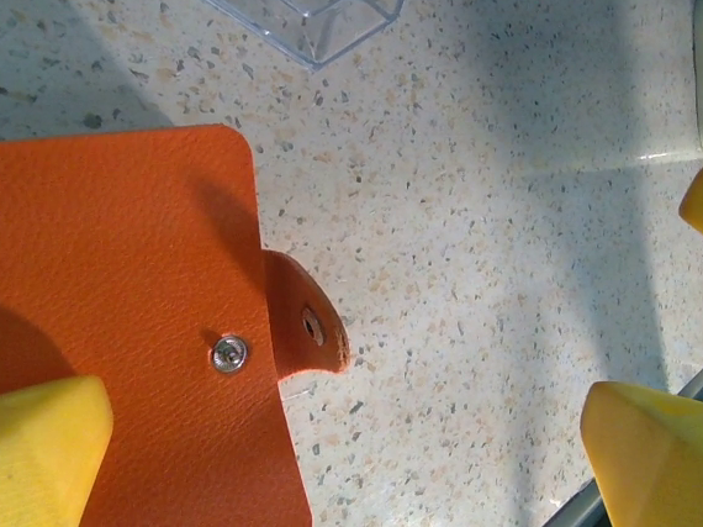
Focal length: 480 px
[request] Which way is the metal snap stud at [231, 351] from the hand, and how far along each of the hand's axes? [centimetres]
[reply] Looks like 2.4 cm to the left, 0.3 cm up and 1.2 cm forward.
